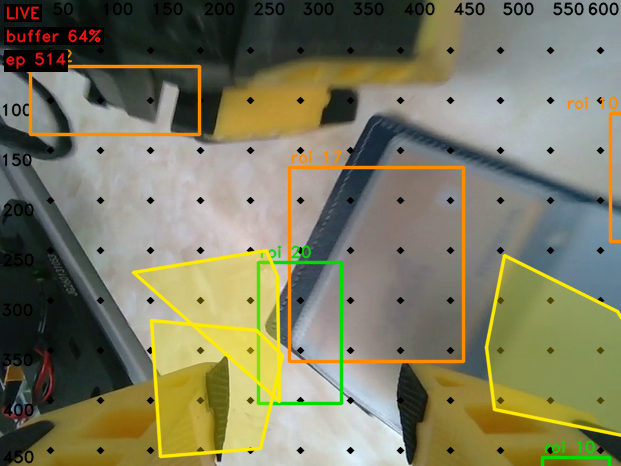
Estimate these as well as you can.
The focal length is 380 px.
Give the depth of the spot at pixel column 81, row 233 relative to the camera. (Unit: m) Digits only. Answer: 0.265
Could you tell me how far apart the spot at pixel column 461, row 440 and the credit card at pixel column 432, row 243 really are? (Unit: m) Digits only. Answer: 0.089
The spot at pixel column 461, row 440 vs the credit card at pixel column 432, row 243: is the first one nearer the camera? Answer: yes
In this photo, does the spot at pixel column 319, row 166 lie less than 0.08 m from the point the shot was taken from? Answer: no
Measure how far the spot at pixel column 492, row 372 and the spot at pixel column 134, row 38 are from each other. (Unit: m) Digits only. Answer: 0.136
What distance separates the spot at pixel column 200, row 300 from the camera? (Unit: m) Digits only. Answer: 0.203
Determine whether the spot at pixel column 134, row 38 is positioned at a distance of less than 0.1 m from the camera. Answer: yes
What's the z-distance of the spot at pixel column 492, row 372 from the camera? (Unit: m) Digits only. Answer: 0.127
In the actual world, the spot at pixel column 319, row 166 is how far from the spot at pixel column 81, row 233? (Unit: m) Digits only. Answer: 0.189
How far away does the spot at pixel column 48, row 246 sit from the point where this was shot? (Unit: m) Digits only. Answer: 0.275
